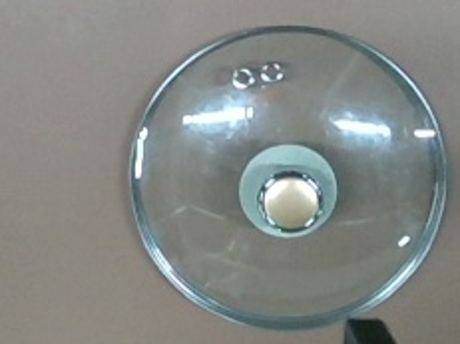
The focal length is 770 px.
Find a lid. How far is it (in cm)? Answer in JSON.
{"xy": [289, 173], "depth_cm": 55.0}
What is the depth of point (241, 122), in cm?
59.5
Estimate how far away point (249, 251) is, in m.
0.608
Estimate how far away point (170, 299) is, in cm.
61.8
